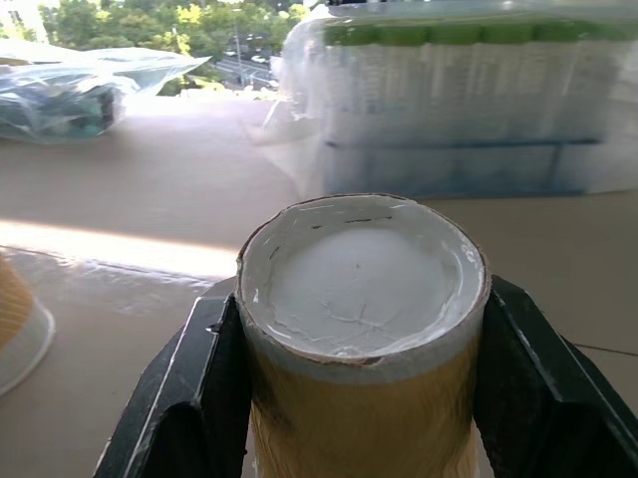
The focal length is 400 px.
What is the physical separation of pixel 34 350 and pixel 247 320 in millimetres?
167

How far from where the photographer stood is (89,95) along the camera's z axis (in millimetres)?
424

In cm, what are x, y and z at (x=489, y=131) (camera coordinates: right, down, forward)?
(11.8, -7.2, 26.2)

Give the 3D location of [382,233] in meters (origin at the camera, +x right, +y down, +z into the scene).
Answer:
(0.016, -0.001, 0.089)

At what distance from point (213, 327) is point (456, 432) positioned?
50 millimetres

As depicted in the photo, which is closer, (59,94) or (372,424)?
(372,424)

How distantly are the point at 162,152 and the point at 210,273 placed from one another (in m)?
0.234

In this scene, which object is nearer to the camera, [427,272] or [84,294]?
[427,272]

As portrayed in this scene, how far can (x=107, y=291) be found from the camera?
0.736ft

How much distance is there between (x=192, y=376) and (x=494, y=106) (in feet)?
0.851

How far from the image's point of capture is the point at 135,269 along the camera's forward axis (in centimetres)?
24.2

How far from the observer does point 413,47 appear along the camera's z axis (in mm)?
244

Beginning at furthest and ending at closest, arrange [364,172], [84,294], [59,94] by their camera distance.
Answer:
[59,94] > [364,172] > [84,294]

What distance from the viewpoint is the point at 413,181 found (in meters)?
0.283

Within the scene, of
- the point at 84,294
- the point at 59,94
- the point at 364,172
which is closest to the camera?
the point at 84,294

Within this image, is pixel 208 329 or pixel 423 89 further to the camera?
pixel 423 89

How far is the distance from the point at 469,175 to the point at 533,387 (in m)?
0.243

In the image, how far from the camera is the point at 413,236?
0.087 m

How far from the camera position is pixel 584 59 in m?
0.238

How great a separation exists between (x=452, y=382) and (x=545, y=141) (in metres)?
0.252

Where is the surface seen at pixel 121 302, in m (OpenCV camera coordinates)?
(-0.104, 0.034, 0.215)

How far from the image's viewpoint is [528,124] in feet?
0.846

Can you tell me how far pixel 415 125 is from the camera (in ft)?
0.862
